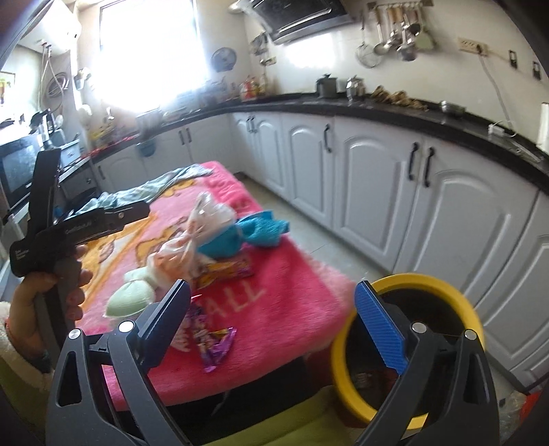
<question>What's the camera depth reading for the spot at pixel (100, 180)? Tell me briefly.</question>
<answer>4.2 ft or so.</answer>
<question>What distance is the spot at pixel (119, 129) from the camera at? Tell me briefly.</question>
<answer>Looks like 5.0 ft.</answer>
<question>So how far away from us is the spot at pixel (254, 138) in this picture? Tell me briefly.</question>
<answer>Somewhere near 4.7 ft.</answer>
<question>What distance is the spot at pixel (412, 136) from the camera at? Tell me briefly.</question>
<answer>About 1.6 ft from the camera.</answer>
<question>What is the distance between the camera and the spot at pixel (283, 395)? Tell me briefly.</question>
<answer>Roughly 0.7 ft from the viewpoint.</answer>
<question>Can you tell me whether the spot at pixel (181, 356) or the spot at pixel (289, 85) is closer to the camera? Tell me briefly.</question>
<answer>the spot at pixel (181, 356)</answer>
